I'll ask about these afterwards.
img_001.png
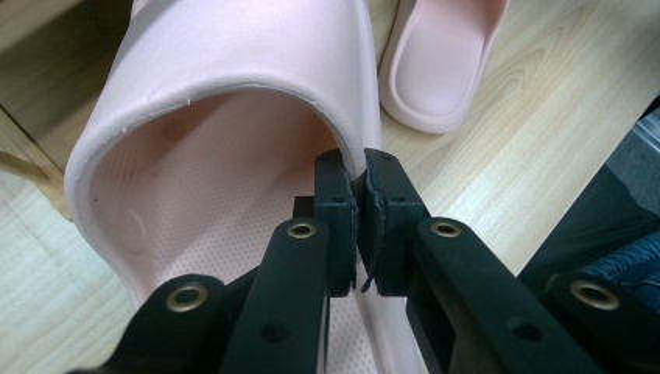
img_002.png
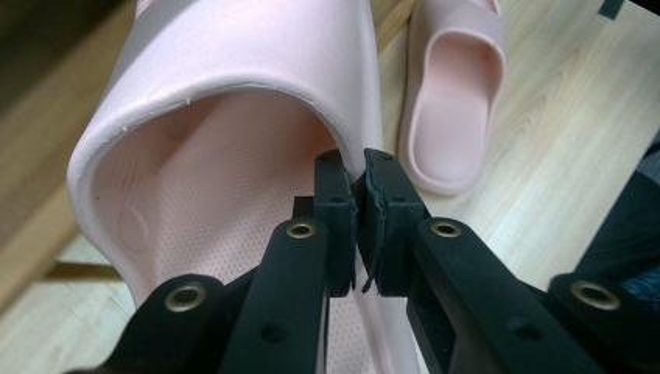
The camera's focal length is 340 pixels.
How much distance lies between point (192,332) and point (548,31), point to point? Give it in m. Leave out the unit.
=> 0.505
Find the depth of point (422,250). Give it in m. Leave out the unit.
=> 0.074
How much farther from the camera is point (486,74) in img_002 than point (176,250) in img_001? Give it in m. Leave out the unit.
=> 0.189
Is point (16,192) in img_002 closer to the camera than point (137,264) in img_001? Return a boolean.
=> False
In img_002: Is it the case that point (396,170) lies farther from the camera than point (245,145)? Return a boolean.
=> False
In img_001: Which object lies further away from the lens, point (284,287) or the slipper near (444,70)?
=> slipper near (444,70)
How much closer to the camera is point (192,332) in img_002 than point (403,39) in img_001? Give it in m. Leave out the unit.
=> 0.254
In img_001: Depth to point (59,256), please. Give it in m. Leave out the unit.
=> 0.265
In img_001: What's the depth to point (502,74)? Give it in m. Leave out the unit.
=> 0.341
